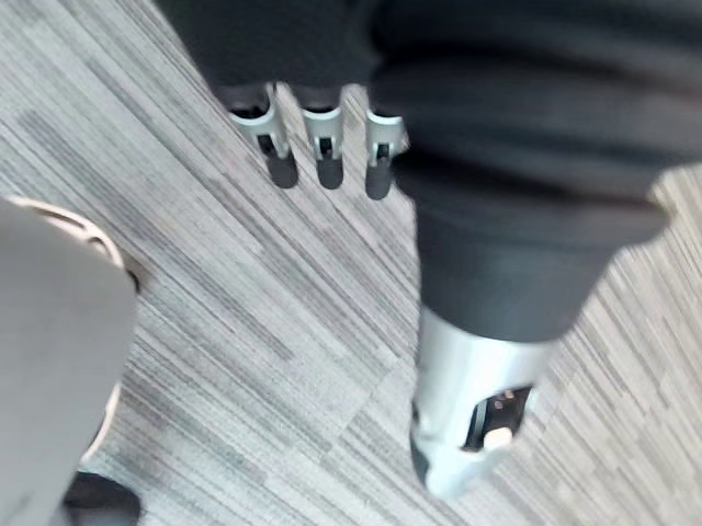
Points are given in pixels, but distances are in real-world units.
Query: Based on this photo, what's the distance between point <301, 412> and point <529, 507>?
Result: 67.7 centimetres
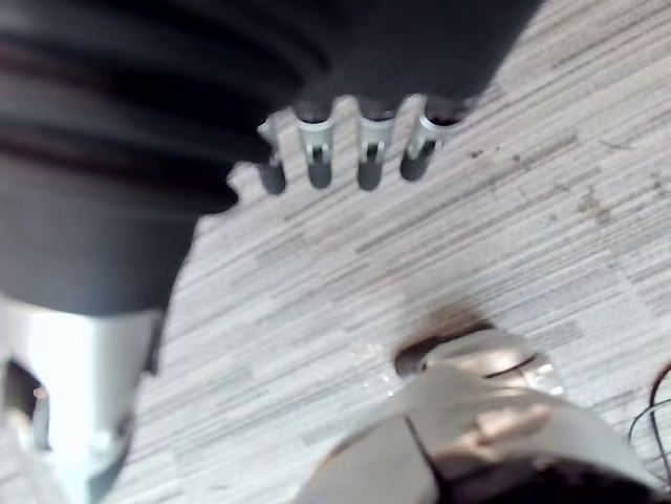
Query: Based on this photo, what's the distance between point <101, 319> and point <511, 462>?
Result: 22.0 centimetres
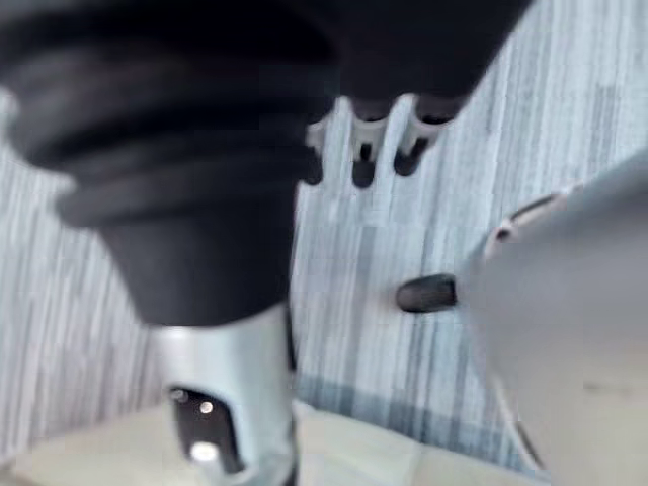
Query: Based on this photo, what's the distance between point <181, 85> and point <166, 144>?
Result: 0.8 centimetres
